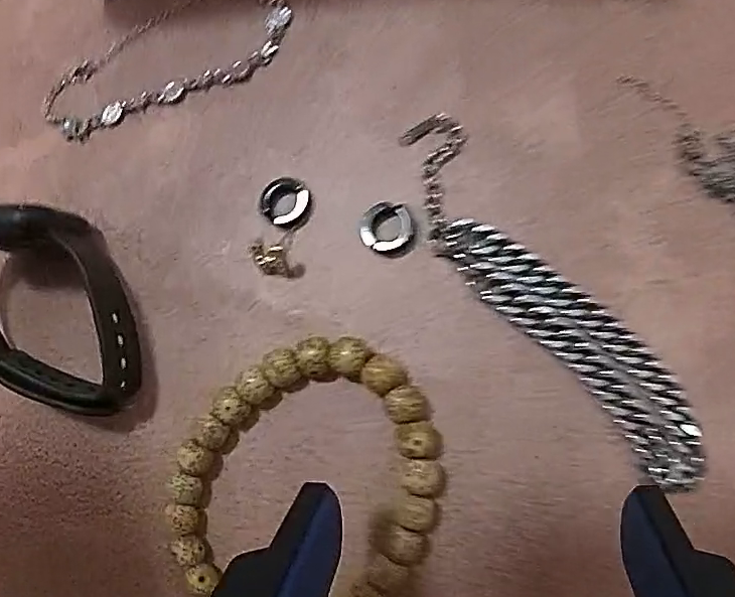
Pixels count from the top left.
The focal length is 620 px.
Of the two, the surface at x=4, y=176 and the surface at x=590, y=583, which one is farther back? surface at x=4, y=176
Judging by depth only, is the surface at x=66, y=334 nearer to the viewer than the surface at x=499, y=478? no
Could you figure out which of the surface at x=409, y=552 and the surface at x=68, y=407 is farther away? surface at x=68, y=407
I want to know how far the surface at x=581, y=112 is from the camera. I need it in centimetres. 15.6
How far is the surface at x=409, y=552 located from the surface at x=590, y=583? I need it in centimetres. 4.5
